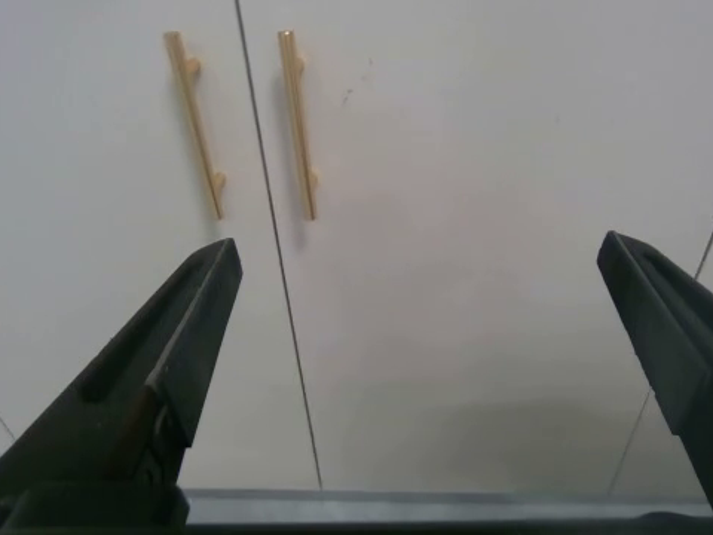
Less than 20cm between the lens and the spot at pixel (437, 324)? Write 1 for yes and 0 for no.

0

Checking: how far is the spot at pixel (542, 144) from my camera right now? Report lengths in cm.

37.9cm

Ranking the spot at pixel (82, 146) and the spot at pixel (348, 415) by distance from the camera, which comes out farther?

The spot at pixel (348, 415)

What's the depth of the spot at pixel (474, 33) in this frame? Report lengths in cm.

33.8cm

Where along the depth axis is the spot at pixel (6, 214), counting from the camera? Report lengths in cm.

46.6cm

